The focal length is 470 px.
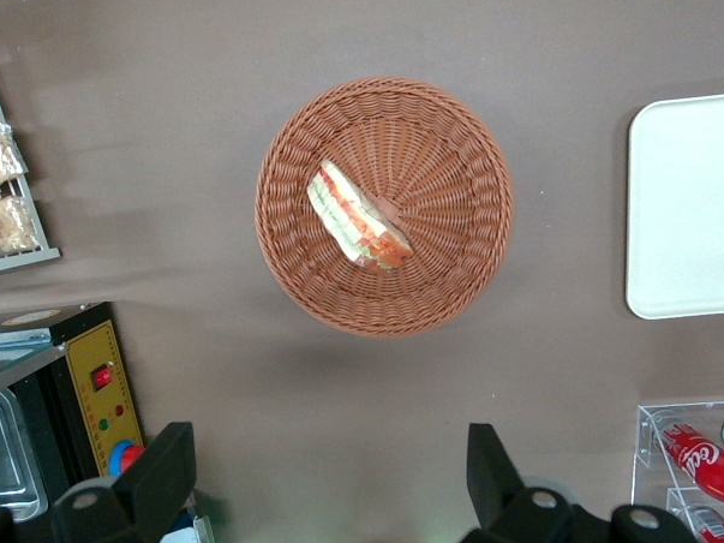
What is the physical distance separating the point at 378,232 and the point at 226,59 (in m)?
0.296

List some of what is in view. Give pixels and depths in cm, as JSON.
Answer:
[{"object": "sandwich", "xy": [355, 216], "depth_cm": 48.0}, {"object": "basket", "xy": [450, 262], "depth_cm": 58.0}]

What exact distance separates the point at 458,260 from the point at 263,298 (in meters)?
0.256

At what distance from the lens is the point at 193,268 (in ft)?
2.004

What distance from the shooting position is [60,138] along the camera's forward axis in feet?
1.928

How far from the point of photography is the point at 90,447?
0.537 m

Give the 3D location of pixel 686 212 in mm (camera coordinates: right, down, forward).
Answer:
(400, -73, 567)

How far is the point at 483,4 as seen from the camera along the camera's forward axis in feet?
1.765

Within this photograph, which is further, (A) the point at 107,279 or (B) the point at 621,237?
(A) the point at 107,279

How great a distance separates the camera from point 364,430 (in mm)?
642

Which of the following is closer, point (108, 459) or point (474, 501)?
point (474, 501)

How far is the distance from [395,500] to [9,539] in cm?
63.7

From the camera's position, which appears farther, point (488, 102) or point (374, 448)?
point (374, 448)

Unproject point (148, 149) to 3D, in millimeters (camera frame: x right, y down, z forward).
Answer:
(-266, -152, 585)

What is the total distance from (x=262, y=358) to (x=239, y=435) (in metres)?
0.121

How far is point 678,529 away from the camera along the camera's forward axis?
91mm

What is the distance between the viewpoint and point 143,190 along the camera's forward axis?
595 millimetres

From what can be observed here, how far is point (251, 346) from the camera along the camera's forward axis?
62.7cm
